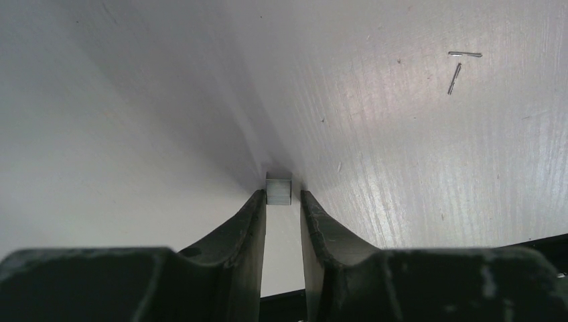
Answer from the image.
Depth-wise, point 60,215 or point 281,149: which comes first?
It looks like point 281,149 is nearer.

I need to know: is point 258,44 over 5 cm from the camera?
Yes

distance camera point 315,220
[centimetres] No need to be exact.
It's 10 cm away.

